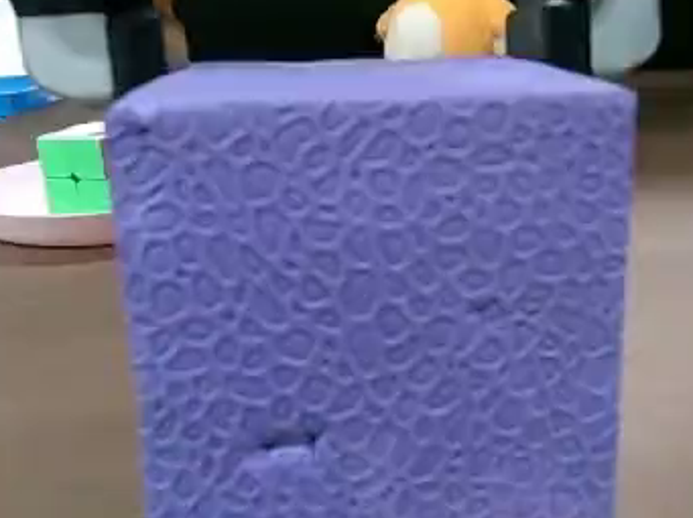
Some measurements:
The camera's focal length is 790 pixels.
pixel <415, 78> distance to camera ... 8.6 centimeters.
pixel <204, 104> observed depth ... 8.0 centimeters.
depth of pixel <480, 386> ... 8.8 centimeters.
pixel <370, 45> distance from lens ... 129.3 centimeters.
estimated depth of pixel <181, 490> ... 9.4 centimeters.
